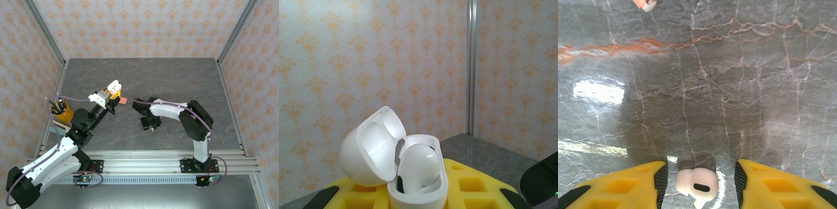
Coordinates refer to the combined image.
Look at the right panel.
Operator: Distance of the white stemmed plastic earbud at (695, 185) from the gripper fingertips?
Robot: 12 mm
